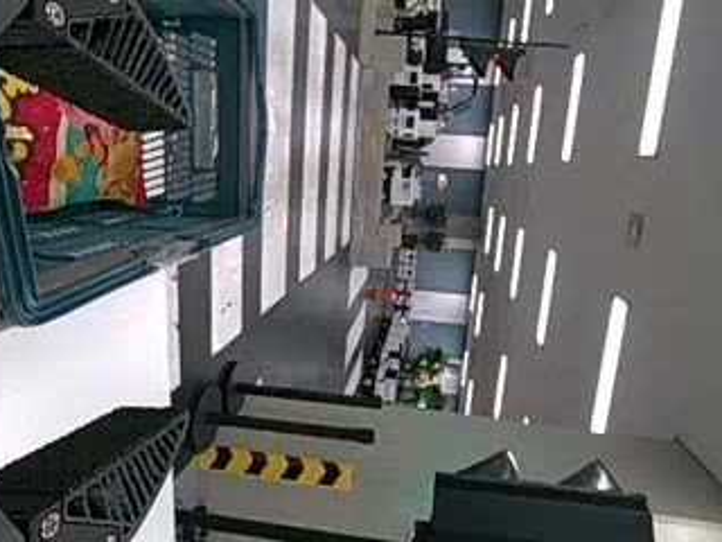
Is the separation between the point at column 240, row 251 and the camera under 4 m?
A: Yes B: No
A
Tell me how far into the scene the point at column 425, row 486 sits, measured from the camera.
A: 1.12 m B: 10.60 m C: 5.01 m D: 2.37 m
D
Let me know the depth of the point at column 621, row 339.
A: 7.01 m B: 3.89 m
B
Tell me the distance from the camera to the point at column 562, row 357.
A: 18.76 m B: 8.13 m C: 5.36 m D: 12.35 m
C
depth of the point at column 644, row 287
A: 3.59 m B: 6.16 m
A
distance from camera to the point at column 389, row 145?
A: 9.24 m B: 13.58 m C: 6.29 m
A
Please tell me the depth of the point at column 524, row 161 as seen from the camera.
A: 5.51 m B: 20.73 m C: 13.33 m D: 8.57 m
D
